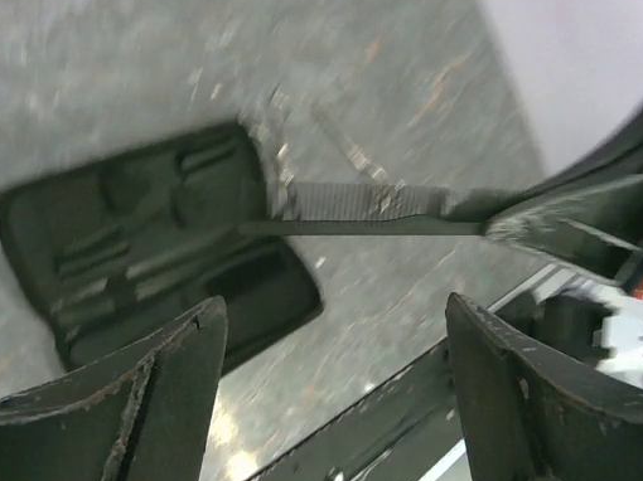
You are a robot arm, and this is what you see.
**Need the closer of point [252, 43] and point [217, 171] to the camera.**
point [217, 171]

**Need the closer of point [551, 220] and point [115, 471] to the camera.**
point [115, 471]

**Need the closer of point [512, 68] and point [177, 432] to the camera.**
point [177, 432]

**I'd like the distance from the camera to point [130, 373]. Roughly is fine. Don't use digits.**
nine centimetres

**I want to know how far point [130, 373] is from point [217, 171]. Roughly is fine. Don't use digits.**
thirty-seven centimetres

